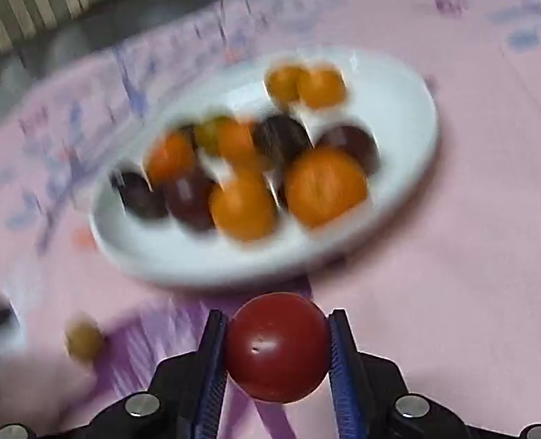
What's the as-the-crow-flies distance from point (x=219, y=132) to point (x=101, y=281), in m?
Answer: 0.139m
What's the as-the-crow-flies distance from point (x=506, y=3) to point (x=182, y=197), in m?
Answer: 0.401m
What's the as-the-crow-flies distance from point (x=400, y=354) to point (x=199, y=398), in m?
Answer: 0.132m
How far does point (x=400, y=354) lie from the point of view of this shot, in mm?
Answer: 187mm
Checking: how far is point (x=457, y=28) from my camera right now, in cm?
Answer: 39.1cm
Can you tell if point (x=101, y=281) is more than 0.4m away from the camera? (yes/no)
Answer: no
